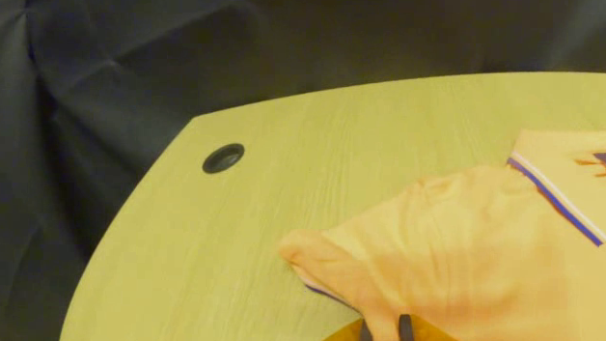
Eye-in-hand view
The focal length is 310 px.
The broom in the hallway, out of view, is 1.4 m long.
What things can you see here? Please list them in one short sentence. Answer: I can see a peach-orange garment with striped trim, a light wooden tabletop with a black round fitting, a dark cloth behind it, and the tips of a gripper.
Which one's further back, the spot at (x=357, y=123) or the spot at (x=218, y=100)? Answer: The spot at (x=218, y=100)
Give me the depth of the spot at (x=481, y=229). Roughly is fine. Answer: ~0.17 m
Checking: how far is the spot at (x=148, y=117) from my camera right now? Roughly is fine. Answer: ~0.53 m
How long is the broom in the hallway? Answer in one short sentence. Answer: The broom in the hallway is 1.4 m long.
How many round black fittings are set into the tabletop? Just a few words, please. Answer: Just one.
Please tell me whether the spot at (x=506, y=188) or the shirt @ (x=595, y=281) is farther from the camera. Answer: The spot at (x=506, y=188)
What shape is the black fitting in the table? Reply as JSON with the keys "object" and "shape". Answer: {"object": "black fitting", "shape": "round"}
